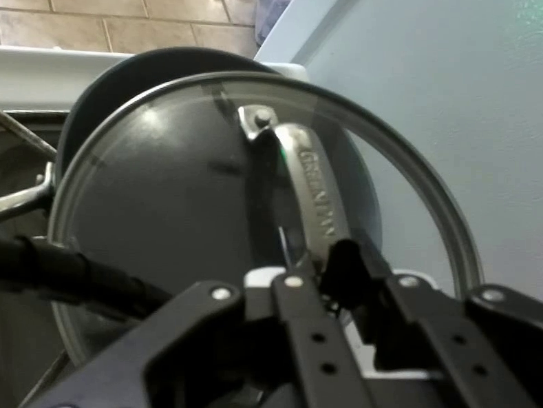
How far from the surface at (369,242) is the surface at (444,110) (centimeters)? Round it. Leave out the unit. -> 27
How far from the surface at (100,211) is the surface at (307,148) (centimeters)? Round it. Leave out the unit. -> 8
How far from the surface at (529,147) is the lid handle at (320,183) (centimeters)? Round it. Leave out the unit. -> 24
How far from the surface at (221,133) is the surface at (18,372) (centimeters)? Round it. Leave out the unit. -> 19
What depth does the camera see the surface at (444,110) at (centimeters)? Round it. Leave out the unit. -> 40
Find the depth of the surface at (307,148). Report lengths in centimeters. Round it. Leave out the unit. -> 17
